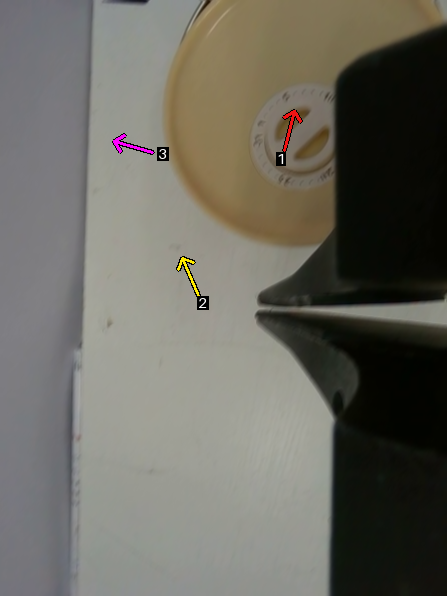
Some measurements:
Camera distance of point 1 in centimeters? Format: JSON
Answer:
{"answer_cm": 15.8}
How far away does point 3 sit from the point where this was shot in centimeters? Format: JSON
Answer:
{"answer_cm": 25.6}
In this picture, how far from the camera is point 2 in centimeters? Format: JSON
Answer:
{"answer_cm": 26.9}
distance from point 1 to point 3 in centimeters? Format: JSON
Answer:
{"answer_cm": 14.3}
